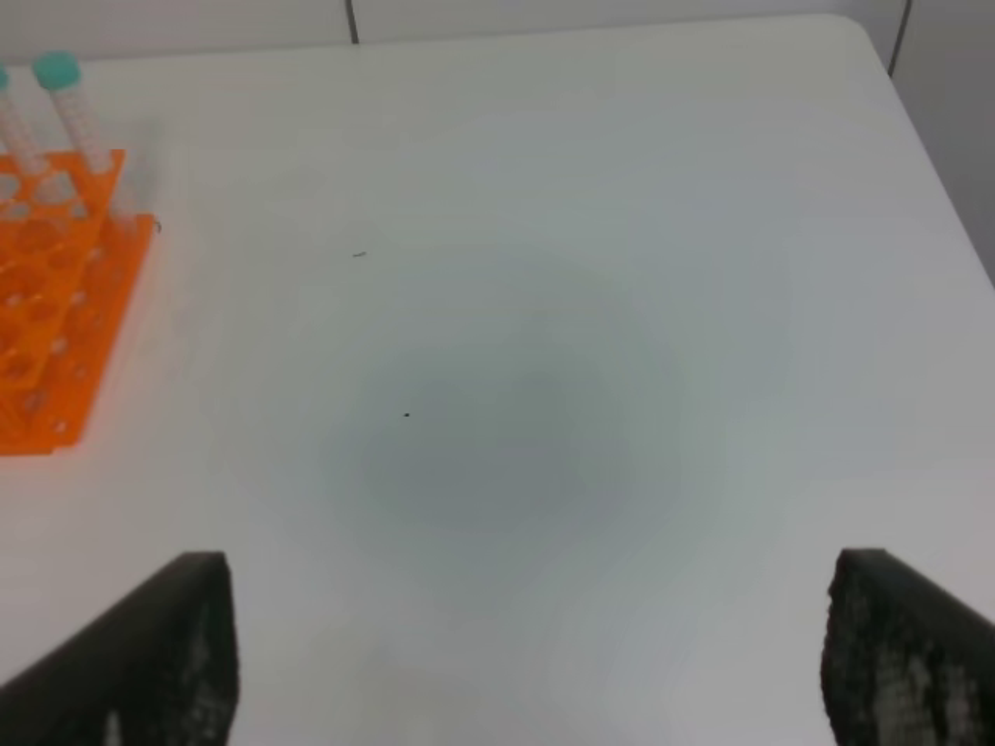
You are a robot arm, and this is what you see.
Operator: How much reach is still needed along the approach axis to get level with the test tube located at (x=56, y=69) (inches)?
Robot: 15.2
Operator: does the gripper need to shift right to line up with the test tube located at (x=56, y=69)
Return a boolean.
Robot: False
